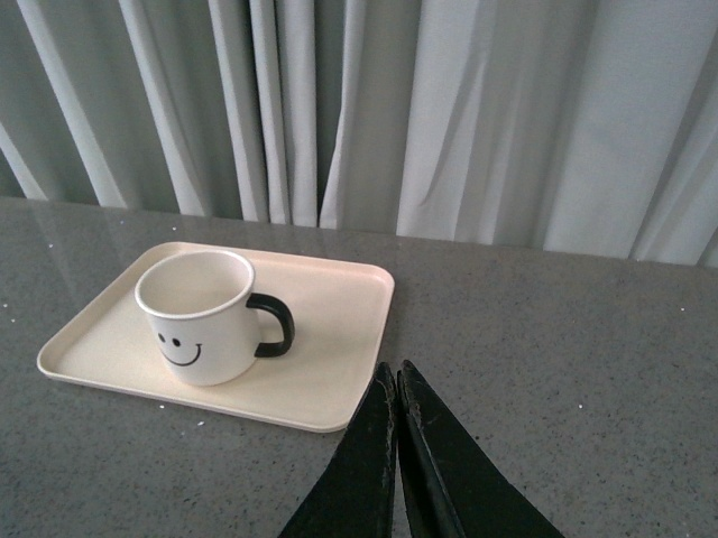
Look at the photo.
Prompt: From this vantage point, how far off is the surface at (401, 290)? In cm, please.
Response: 50.5 centimeters.

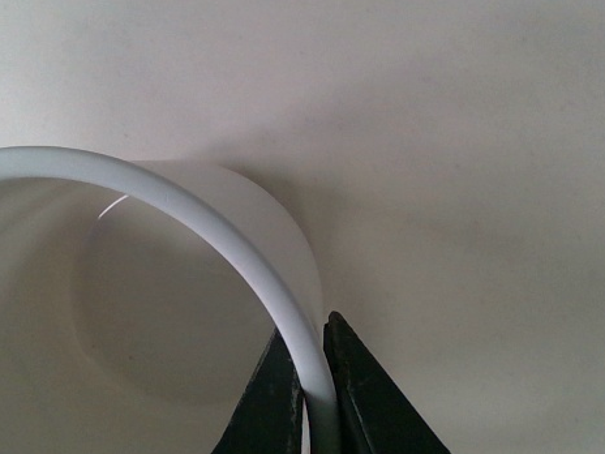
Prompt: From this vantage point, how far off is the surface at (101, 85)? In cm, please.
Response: 16.4 centimeters.

